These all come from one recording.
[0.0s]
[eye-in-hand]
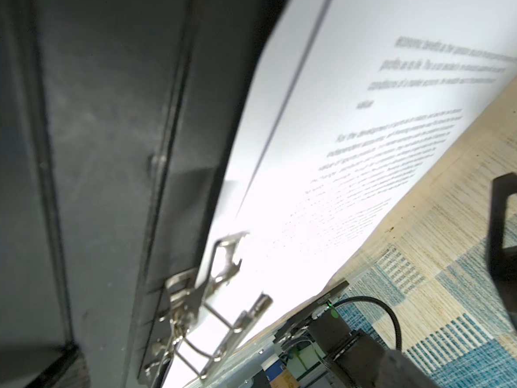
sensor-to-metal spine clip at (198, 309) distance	5.0in.
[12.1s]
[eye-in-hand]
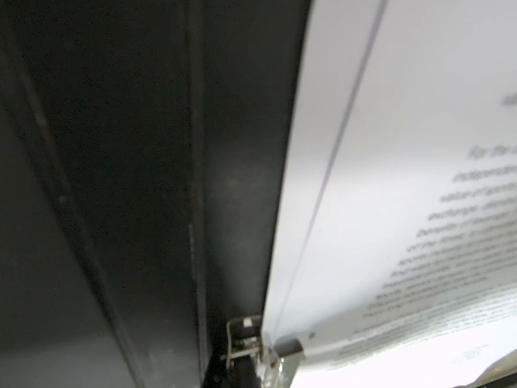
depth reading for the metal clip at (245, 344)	3.4in.
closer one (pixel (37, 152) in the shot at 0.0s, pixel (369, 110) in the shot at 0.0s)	Pixel (37, 152) in the shot at 0.0s.
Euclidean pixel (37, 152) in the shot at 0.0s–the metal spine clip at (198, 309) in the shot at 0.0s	3.9in.
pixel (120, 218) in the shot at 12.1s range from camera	1.9in.
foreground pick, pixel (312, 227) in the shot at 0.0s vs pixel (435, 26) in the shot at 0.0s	Pixel (435, 26) in the shot at 0.0s.
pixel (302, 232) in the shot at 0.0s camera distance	5.9in.
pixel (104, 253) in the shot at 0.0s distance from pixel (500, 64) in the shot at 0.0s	8.0in.
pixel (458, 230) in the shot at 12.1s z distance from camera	3.2in.
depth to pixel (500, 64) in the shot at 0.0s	6.4in.
